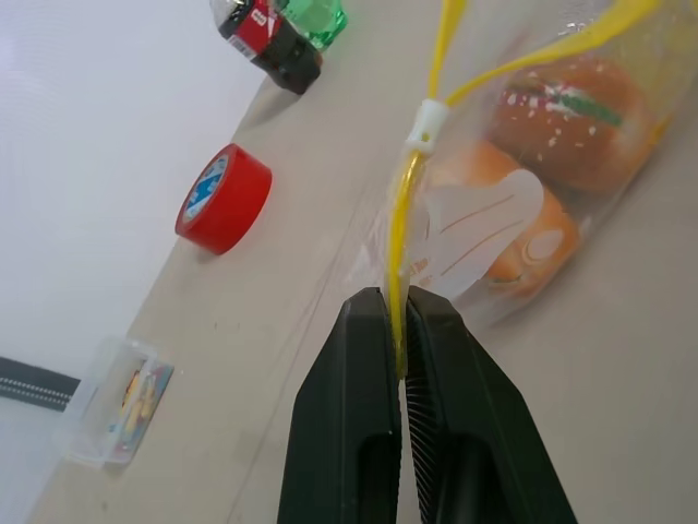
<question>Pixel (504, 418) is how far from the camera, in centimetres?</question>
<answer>6.2 cm</answer>
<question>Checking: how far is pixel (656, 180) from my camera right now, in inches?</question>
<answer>6.0 in</answer>
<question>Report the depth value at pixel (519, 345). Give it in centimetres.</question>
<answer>15.8 cm</answer>
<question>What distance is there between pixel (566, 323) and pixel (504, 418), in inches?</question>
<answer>4.1 in</answer>
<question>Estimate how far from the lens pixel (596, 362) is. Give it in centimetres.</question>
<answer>13.5 cm</answer>
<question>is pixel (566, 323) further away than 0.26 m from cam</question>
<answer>No</answer>
